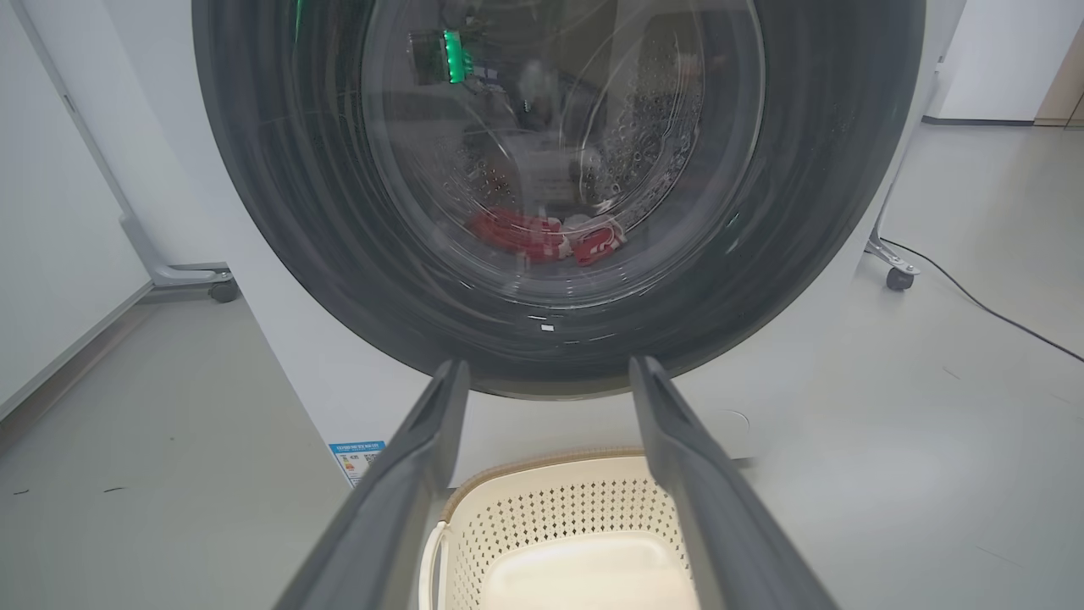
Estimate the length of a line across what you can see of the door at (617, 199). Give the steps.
Physical size ≈ 41.9 cm
Edge pixels: (241, 199), (865, 199)
Apparent size = 865 − 241 = 624 px
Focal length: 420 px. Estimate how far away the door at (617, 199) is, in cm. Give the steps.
Distance = focal length × physical size ÷ apparent size = 420 × 41.9 ÷ 624 = 28.2 cm
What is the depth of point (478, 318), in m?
0.331
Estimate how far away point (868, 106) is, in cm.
25.8
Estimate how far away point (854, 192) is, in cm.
28.4
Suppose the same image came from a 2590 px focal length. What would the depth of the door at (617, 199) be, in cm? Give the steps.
Distance = focal length × physical size ÷ apparent size = 2590 × 41.9 ÷ 624 = 173.9 cm
